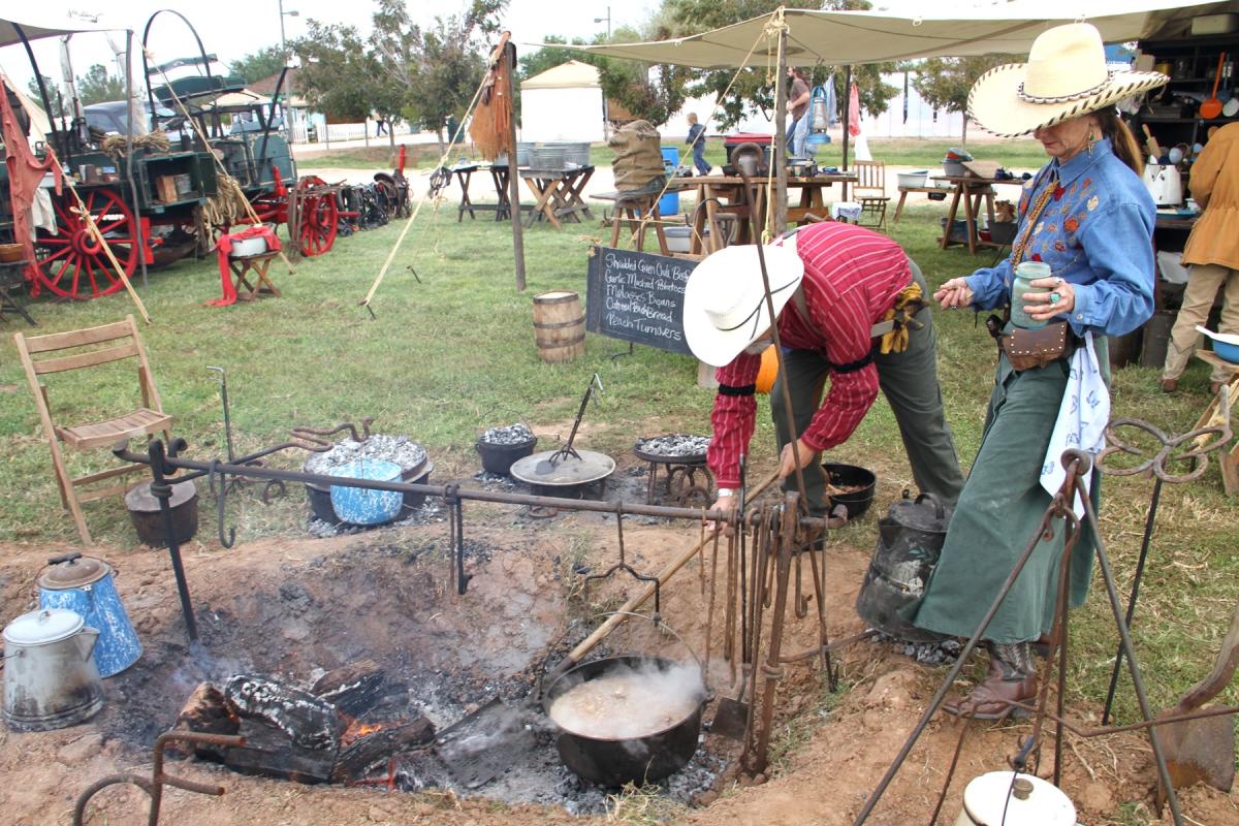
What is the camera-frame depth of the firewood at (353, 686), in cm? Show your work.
Edges: (311, 688), (383, 688)
Actual size across the line of sight ~ 28.0 cm
Apparent size = 383 - 311 = 72 px
Focal length ~ 920 px
Depth = focal length * actual size / apparent size = 920 * 28.0 / 72 = 357.8 cm
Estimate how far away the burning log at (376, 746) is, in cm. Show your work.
Edges: (330, 774), (431, 722)
Actual size across the line of sight ~ 39.6 cm
Apparent size = sqrt((431 - 330)**2 + (774 - 722)**2) = 114 px
Depth = focal length * actual size / apparent size = 920 * 39.6 / 114 = 319.6 cm
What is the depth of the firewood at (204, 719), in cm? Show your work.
Edges: (217, 686), (183, 754)
Actual size across the line of sight ~ 26.5 cm
Apparent size = sqrt((217 - 183)**2 + (754 - 686)**2) = 76 px
Depth = focal length * actual size / apparent size = 920 * 26.5 / 76 = 320.8 cm
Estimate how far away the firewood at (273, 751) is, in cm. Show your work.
Edges: (238, 734), (332, 771)
Actual size across the line of sight ~ 33.4 cm
Apparent size = sqrt((332 - 238)**2 + (771 - 734)**2) = 101 px
Depth = focal length * actual size / apparent size = 920 * 33.4 / 101 = 304.2 cm
